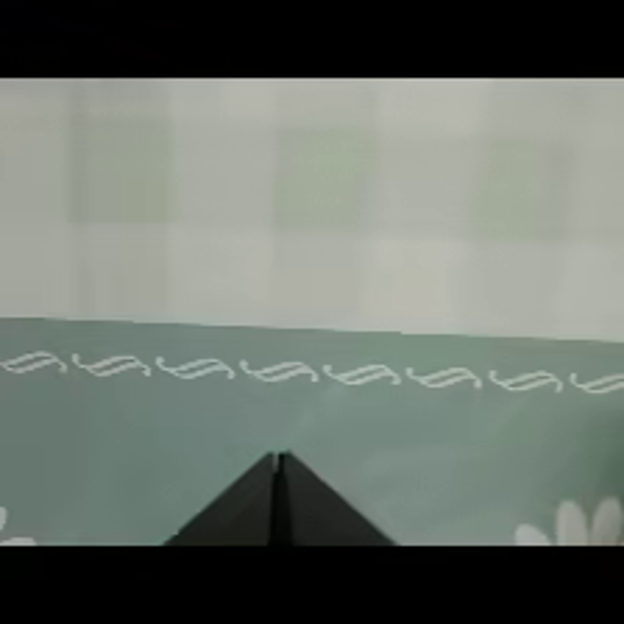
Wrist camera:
Question: At what distance from the camera does point (302, 497) appear? [millimeters] No need to be exact. Use a full sentence.
Answer: From the lens, point (302, 497) is about 158 millimetres away.

Question: At what distance from the camera does point (363, 430) appear? [millimeters] No need to be exact. Use a full sentence.
Answer: From the lens, point (363, 430) is about 294 millimetres away.

Question: At what distance from the camera does point (204, 341) appear? [millimeters] No need to be exact. Use a full sentence.
Answer: From the lens, point (204, 341) is about 282 millimetres away.

Question: At what distance from the camera does point (246, 115) appear? [millimeters] No need to be exact. Use a full sentence.
Answer: From the lens, point (246, 115) is about 259 millimetres away.

Question: At what distance from the camera does point (583, 402) appear? [millimeters] No need to be exact. Use a full sentence.
Answer: From the lens, point (583, 402) is about 295 millimetres away.

